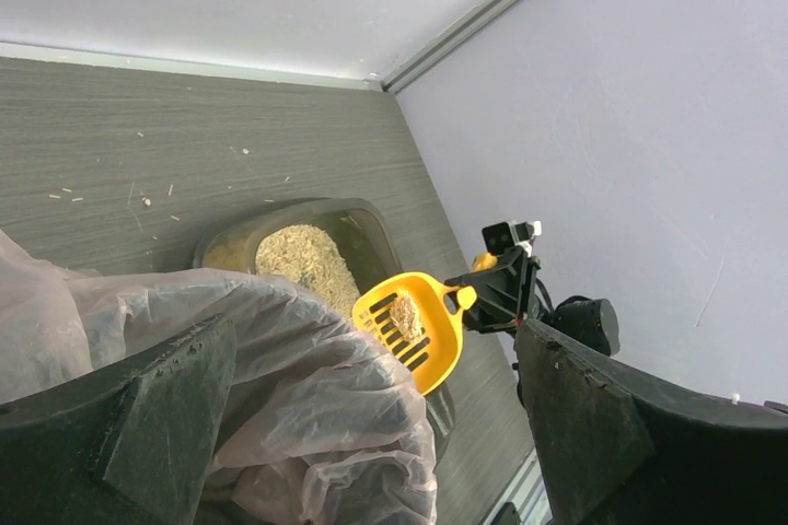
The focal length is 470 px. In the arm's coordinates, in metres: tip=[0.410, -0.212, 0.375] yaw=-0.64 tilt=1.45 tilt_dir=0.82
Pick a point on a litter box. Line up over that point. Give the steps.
Litter box: at (348, 218)
Going straight down, the gripper lands at: (73, 453)
Offset right in the picture ≈ 0.195 m
Offset up in the picture ≈ 0.280 m
Picture right, in the arm's axes = (cos(yaw), sin(yaw)) = (cos(-0.64), sin(-0.64)) = (0.802, -0.597)
Picture up, in the arm's axes = (-sin(yaw), cos(yaw)) = (0.597, 0.802)
Move = offset right * picture right + offset up * picture up = 0.195 * (0.802, -0.597) + 0.280 * (0.597, 0.802) = (0.324, 0.108) m
Target = tip + move = (0.410, -0.212) + (0.324, 0.108) = (0.734, -0.104) m
Length of the move = sqrt(0.324^2 + 0.108^2) = 0.342 m
Lined up to begin with (within 0.02 m)? 0.342 >= 0.02, so no
